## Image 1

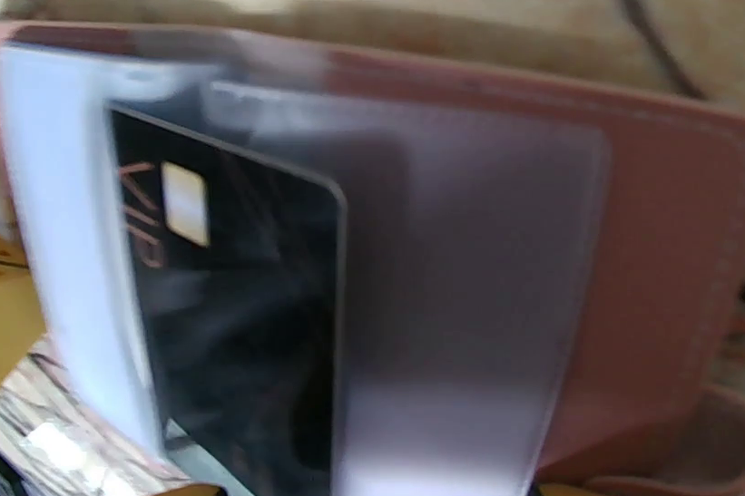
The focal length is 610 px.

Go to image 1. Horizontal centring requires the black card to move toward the right.
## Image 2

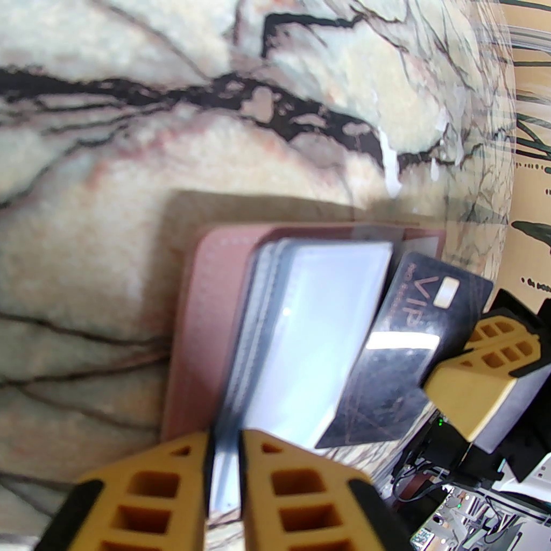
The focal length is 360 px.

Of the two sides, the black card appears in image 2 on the right.
